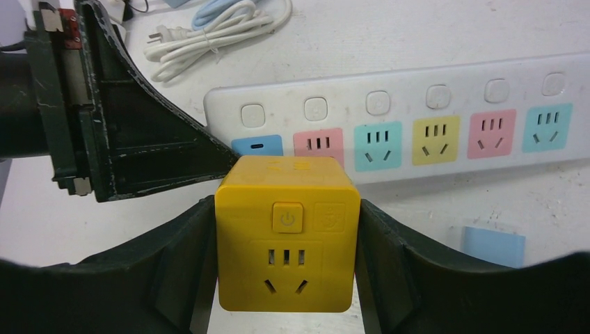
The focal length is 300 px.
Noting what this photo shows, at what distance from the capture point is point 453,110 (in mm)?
198

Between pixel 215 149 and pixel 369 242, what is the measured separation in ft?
0.392

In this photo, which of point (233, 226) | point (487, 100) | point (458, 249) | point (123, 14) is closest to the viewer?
point (233, 226)

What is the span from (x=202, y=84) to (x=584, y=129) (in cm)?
38.2

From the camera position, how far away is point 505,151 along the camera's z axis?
20.9 centimetres

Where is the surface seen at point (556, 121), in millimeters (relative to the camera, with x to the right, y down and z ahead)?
(181, -31, 205)

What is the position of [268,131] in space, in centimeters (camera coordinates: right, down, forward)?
(-1.6, -2.3, 20.0)

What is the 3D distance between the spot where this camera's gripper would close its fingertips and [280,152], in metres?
0.061

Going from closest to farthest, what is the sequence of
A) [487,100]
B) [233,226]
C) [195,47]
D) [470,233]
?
[233,226]
[487,100]
[470,233]
[195,47]

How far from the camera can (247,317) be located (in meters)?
0.323

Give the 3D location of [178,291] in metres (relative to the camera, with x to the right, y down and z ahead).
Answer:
(-0.034, 0.037, 0.088)

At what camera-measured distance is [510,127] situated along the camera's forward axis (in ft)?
0.669

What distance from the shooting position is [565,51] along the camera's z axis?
0.879 feet

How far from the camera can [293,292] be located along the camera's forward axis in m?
0.127

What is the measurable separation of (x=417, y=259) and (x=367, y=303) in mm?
51

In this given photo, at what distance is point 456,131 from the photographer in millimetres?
202

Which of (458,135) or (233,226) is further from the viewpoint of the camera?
(458,135)

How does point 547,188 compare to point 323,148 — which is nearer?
point 323,148

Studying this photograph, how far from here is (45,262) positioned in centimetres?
43.7

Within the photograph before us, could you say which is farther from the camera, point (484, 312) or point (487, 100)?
point (487, 100)

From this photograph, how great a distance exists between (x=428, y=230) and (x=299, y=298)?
0.642 feet

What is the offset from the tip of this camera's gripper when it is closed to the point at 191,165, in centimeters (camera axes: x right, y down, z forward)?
(-6.0, -1.9, 3.8)

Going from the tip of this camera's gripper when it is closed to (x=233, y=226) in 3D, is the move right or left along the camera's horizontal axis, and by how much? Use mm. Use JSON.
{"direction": "left", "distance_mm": 21}

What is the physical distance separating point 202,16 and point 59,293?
0.397m

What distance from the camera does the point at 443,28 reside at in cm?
30.7

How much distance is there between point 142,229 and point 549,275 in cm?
42.3

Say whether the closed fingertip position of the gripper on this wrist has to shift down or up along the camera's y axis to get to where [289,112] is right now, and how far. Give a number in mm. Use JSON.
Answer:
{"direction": "up", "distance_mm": 53}
